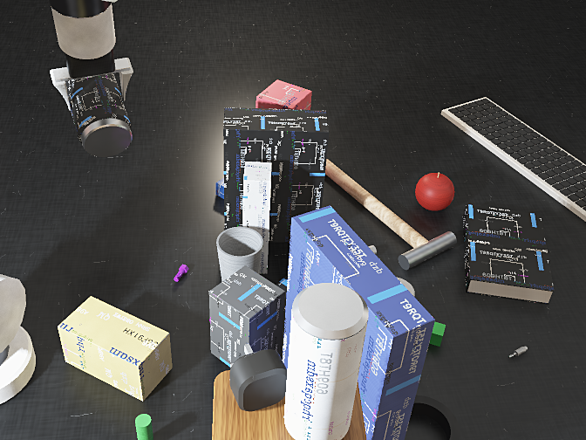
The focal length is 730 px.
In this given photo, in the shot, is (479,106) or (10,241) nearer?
(10,241)

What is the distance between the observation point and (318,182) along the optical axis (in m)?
1.143

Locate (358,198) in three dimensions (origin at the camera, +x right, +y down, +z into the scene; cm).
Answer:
(11.8, -3.8, 129.9)

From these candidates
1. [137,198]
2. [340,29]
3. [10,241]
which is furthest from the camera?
[340,29]

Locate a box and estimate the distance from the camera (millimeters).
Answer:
(288, 155), 1107 millimeters

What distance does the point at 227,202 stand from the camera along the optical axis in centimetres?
116.1

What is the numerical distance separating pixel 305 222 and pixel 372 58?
102.3cm

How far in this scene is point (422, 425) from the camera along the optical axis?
95.5cm

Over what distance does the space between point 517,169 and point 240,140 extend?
2.022 feet

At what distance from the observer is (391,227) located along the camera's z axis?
1.248m

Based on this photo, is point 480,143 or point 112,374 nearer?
point 112,374

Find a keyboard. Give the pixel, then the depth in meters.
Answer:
(543, 162), 1.417 meters

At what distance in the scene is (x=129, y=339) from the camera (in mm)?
951

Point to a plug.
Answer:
(258, 379)

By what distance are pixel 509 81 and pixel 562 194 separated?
45.5cm

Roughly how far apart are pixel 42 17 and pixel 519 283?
133.0cm

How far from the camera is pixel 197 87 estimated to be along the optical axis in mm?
1598

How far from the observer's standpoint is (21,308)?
938mm

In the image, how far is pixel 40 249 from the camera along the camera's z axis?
46.43 inches

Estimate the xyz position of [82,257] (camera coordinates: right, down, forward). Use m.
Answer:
(-0.334, 0.060, 1.169)
